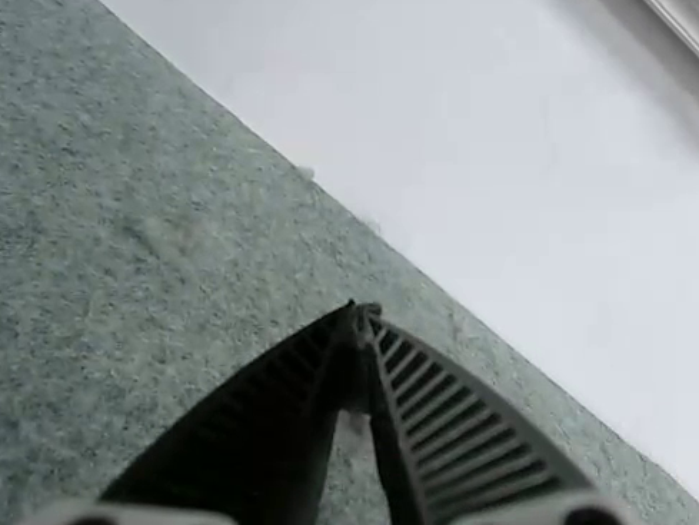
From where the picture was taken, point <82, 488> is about 22 cm away.
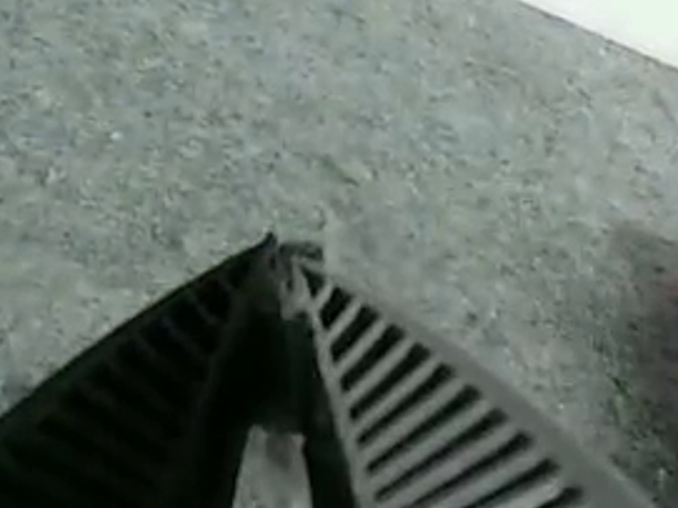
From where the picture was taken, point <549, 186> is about 41 cm away.
